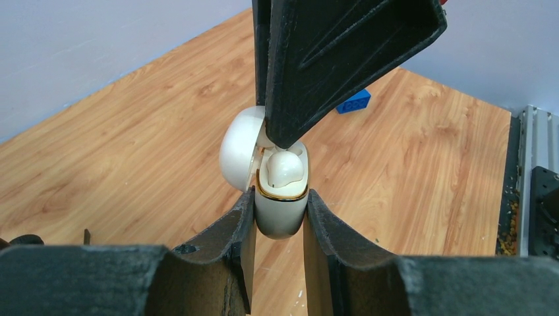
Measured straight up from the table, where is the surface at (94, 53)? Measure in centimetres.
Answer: 6.3 cm
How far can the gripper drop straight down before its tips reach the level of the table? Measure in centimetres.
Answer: 24.0 cm
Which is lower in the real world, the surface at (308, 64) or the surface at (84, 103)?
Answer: The surface at (84, 103)
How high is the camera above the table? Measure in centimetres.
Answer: 36.8 cm
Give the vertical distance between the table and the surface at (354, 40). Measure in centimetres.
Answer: 31.5 cm
